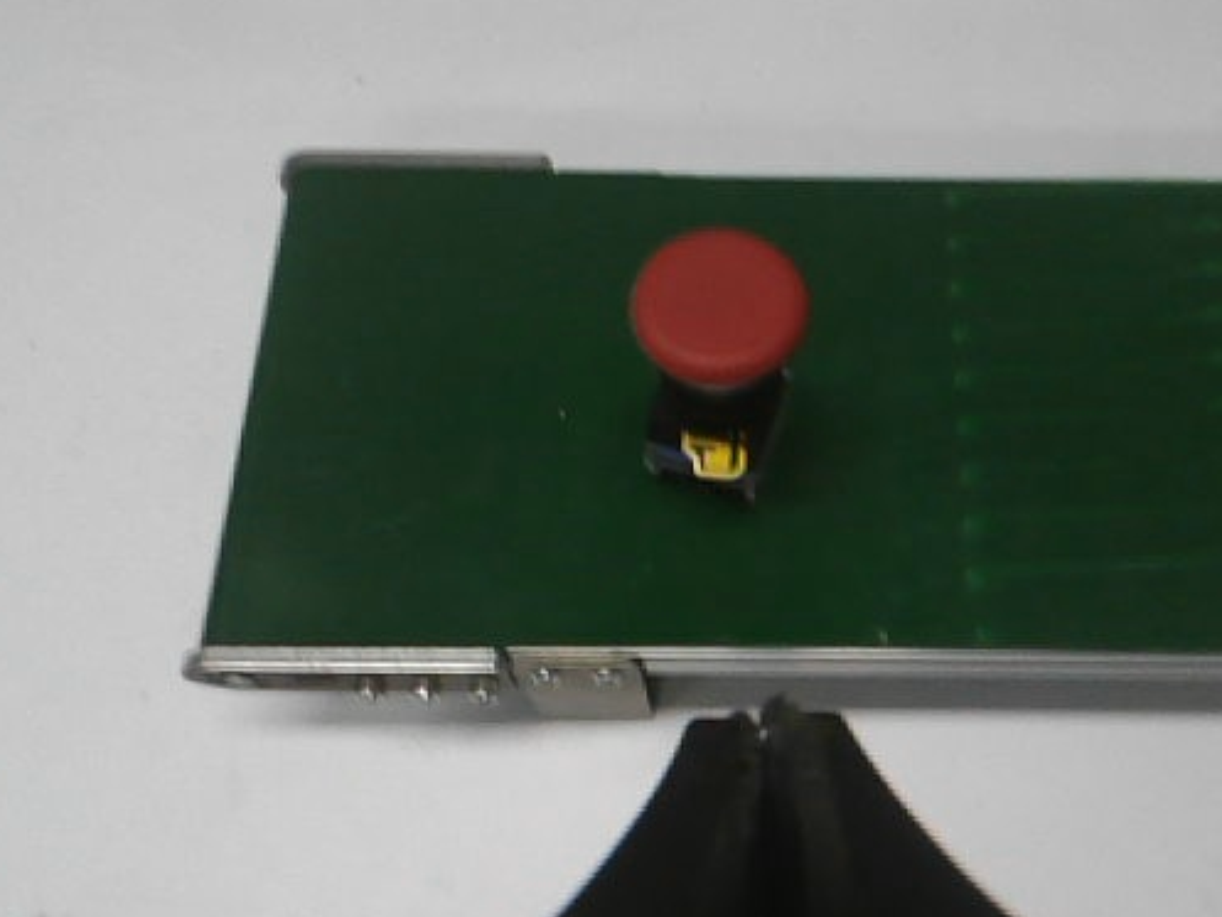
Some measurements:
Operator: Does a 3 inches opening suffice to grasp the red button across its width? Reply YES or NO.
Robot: YES
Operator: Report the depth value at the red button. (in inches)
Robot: 10.3 inches
